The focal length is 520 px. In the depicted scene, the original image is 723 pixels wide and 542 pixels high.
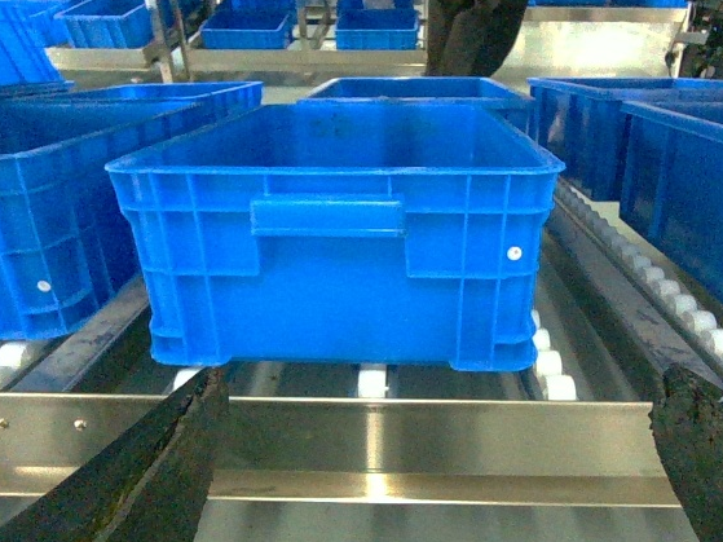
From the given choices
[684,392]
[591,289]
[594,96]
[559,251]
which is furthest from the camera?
[594,96]

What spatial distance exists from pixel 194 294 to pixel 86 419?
0.113 metres

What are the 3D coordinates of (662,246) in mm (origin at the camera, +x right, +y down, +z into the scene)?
(384, -31, 635)

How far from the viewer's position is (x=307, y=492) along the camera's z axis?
38.7cm

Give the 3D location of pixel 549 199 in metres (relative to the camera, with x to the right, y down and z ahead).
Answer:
(0.130, -0.049, 0.351)

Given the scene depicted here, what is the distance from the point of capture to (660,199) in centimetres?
63.1

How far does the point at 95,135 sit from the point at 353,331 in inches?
12.10

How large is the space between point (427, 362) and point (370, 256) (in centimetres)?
10.4

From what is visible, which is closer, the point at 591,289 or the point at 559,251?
the point at 591,289

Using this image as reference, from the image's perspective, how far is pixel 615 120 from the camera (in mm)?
742

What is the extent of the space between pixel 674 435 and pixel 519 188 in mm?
275

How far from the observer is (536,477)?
0.371 meters

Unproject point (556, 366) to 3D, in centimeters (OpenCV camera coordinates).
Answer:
(15.9, 7.8, 41.2)

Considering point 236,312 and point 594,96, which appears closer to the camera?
point 236,312

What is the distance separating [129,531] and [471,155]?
720 millimetres

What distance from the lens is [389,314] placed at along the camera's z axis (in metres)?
0.390

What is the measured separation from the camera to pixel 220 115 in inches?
34.82

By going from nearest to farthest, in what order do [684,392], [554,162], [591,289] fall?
1. [684,392]
2. [554,162]
3. [591,289]

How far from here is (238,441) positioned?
368mm

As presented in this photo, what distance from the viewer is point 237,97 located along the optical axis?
99.6cm

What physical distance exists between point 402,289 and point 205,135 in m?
0.268

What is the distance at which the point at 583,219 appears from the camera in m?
0.769

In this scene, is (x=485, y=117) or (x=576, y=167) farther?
(x=576, y=167)
